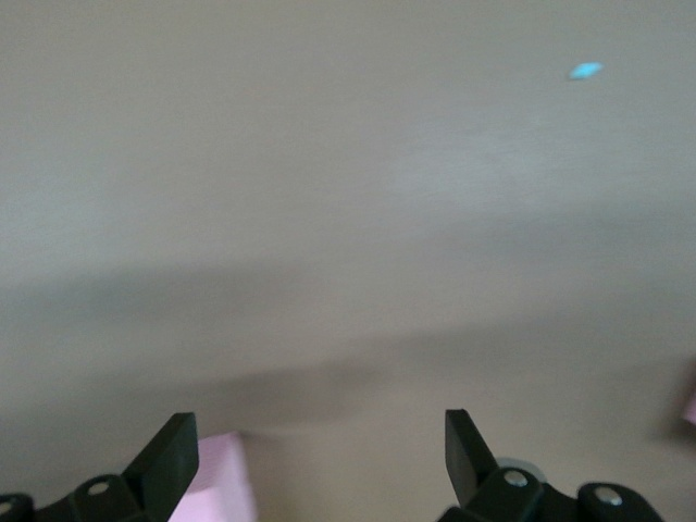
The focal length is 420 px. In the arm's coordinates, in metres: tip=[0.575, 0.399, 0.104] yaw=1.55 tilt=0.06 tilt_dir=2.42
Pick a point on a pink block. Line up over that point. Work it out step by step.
Pink block: at (219, 495)
Going straight down, the gripper lands at: (326, 344)
Offset right in the picture ≈ -0.055 m
Offset up in the picture ≈ -0.061 m
Picture right, in the arm's axes = (cos(yaw), sin(yaw)) = (cos(1.55), sin(1.55)) = (0.021, 1.000)
Picture up, in the arm's axes = (-sin(yaw), cos(yaw)) = (-1.000, 0.021)
Move = offset right · picture right + offset up · picture up = -0.055 · (0.021, 1.000) + (-0.061) · (-1.000, 0.021) = (0.060, -0.056) m
Goal = tip + move = (0.575, 0.399) + (0.060, -0.056) = (0.635, 0.343) m
Length of the move = √(0.060² + (-0.056)²) = 0.082 m
Lined up already (within 0.02 m)? 0.082 ≥ 0.02, so no
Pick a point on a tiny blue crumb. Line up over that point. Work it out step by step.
Tiny blue crumb: at (588, 70)
Going straight down, the gripper lands at: (326, 344)
Offset right in the picture ≈ 0.169 m
Offset up in the picture ≈ 0.174 m
Picture right, in the arm's axes = (cos(yaw), sin(yaw)) = (cos(1.55), sin(1.55)) = (0.021, 1.000)
Picture up, in the arm's axes = (-sin(yaw), cos(yaw)) = (-1.000, 0.021)
Move = offset right · picture right + offset up · picture up = 0.169 · (0.021, 1.000) + 0.174 · (-1.000, 0.021) = (-0.170, 0.173) m
Goal = tip + move = (0.575, 0.399) + (-0.170, 0.173) = (0.405, 0.572) m
Length of the move = √((-0.170)² + 0.173²) = 0.243 m
Lined up already (within 0.02 m)? 0.243 ≥ 0.02, so no
